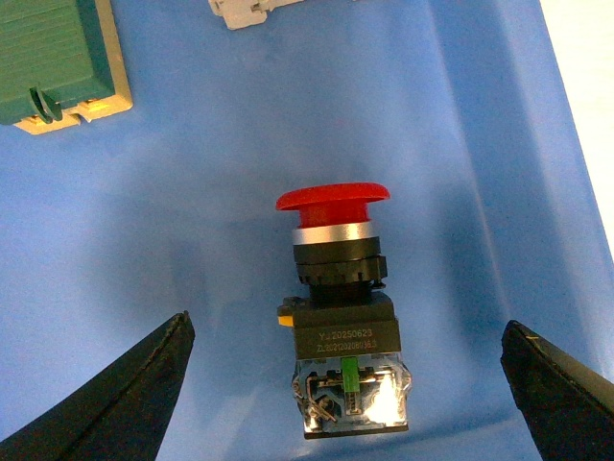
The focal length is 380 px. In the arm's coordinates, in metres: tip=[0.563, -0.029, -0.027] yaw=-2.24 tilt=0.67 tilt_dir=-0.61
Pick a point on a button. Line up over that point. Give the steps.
Button: pixel (341, 318)
Going straight down, the gripper lands at: (338, 314)
Gap right in the image ≈ 0.000 m
Gap up in the image ≈ -0.002 m
Image right, in the arm's axes = (cos(yaw), sin(yaw)) = (cos(-2.24), sin(-2.24)) = (-0.620, -0.784)
Image up, in the arm's axes = (-sin(yaw), cos(yaw)) = (0.784, -0.620)
Move = gap right · image right + gap up · image up = 0.000 · (-0.620, -0.784) + (-0.002) · (0.784, -0.620) = (-0.002, 0.001) m
Target = tip + move = (0.563, -0.029) + (-0.002, 0.001) = (0.561, -0.028) m
Length of the move = √((-0.002)² + 0.001²) = 0.002 m
Lined up already (within 0.02 m)? 0.002 < 0.02, so yes
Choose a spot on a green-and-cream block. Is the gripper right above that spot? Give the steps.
Green-and-cream block: pixel (58, 58)
Going straight down, the gripper lands at: (338, 314)
Gap right in the image ≈ -0.092 m
Gap up in the image ≈ 0.080 m
Image right, in the arm's axes = (cos(yaw), sin(yaw)) = (cos(-2.24), sin(-2.24)) = (-0.620, -0.784)
Image up, in the arm's axes = (-sin(yaw), cos(yaw)) = (0.784, -0.620)
Move = gap right · image right + gap up · image up = -0.092 · (-0.620, -0.784) + 0.080 · (0.784, -0.620) = (0.120, 0.023) m
Target = tip + move = (0.563, -0.029) + (0.120, 0.023) = (0.683, -0.006) m
Length of the move = √(0.120² + 0.023²) = 0.122 m
Lined up (within 0.02 m)? 0.122 ≥ 0.02, so no
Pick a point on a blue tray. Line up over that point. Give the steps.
Blue tray: pixel (480, 144)
Going straight down, the gripper lands at: (338, 314)
Gap right in the image ≈ 0.052 m
Gap up in the image ≈ 0.059 m
Image right, in the arm's axes = (cos(yaw), sin(yaw)) = (cos(-2.24), sin(-2.24)) = (-0.620, -0.784)
Image up, in the arm's axes = (-sin(yaw), cos(yaw)) = (0.784, -0.620)
Move = gap right · image right + gap up · image up = 0.052 · (-0.620, -0.784) + 0.059 · (0.784, -0.620) = (0.014, -0.077) m
Target = tip + move = (0.563, -0.029) + (0.014, -0.077) = (0.577, -0.106) m
Length of the move = √(0.014² + (-0.077)²) = 0.078 m
Lined up already (within 0.02 m)? 0.078 ≥ 0.02, so no
